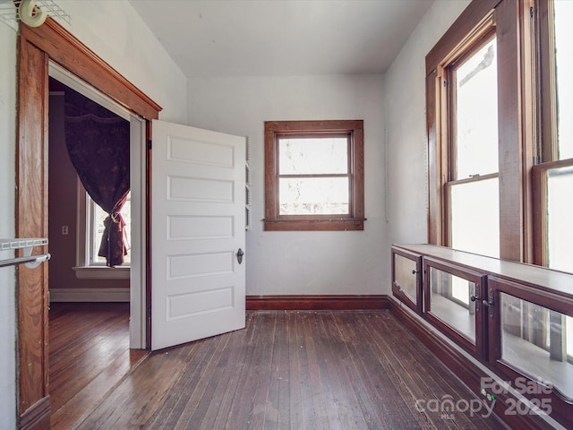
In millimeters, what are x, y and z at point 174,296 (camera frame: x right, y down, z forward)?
(-1054, 760, 2441)

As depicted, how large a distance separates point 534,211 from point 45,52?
274cm

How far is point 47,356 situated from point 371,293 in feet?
9.74

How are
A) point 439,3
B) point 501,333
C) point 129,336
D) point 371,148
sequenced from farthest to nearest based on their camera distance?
point 371,148
point 129,336
point 439,3
point 501,333

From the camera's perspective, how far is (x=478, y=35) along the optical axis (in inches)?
68.7

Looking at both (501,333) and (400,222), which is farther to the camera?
(400,222)

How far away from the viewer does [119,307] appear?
3.41 m

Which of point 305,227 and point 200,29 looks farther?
point 305,227

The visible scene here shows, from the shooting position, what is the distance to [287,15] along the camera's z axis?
226cm

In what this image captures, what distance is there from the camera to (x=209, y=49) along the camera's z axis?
2.72m

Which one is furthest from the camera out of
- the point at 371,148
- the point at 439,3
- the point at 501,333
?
the point at 371,148

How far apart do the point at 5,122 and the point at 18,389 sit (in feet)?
4.20

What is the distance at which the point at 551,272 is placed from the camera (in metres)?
1.12

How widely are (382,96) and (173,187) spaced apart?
2683 mm

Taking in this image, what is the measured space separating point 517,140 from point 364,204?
6.11 ft

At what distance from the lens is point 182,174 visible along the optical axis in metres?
2.47

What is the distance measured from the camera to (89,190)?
10.7 feet

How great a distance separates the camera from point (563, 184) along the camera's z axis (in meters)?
1.25

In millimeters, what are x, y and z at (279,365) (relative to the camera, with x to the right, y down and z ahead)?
(-53, 1183, 2053)

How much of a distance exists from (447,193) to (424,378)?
1.40m

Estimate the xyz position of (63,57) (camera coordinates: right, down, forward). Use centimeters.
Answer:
(-127, -89, 148)

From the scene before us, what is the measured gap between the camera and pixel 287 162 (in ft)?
10.9

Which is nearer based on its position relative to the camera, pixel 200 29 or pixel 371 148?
pixel 200 29
